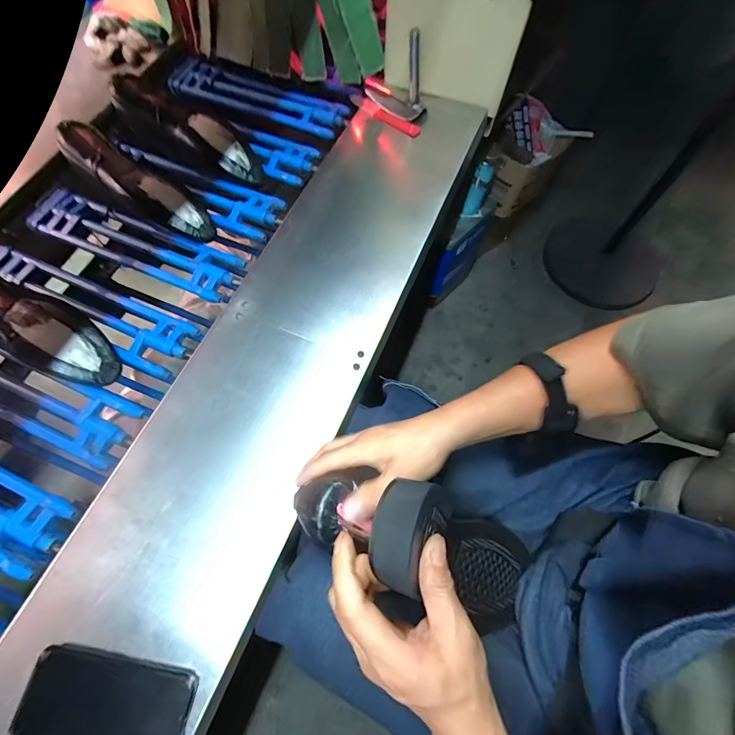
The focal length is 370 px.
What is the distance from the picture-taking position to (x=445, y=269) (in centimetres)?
132.1

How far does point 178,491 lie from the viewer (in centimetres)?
45.4

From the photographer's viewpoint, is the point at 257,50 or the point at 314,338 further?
the point at 257,50

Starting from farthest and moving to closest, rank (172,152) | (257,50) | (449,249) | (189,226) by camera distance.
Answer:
1. (449,249)
2. (257,50)
3. (172,152)
4. (189,226)

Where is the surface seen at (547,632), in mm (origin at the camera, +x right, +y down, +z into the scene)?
(169, 248, 346)

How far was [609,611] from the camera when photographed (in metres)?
0.270

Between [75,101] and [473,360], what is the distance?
4.608ft

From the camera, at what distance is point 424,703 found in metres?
0.222

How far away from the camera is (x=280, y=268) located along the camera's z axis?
1.928 feet

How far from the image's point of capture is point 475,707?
0.752 feet

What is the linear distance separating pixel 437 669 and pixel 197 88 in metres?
1.163

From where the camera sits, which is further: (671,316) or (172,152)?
(172,152)

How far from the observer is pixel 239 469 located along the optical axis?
18.22 inches

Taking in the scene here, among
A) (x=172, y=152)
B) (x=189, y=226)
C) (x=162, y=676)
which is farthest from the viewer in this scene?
(x=172, y=152)

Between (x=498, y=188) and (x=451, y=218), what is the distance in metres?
0.344

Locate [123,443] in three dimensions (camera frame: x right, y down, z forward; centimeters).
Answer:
(-33.8, 10.6, 51.2)

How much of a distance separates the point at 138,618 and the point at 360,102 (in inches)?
38.63

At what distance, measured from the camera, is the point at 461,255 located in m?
1.257

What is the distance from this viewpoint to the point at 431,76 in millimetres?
871

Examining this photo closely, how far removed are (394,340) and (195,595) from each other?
3.413ft

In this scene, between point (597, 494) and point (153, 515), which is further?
point (153, 515)

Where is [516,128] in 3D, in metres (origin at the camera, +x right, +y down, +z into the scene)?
(0.625, -1.002, 1.546)

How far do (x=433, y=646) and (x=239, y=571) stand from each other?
0.903 ft
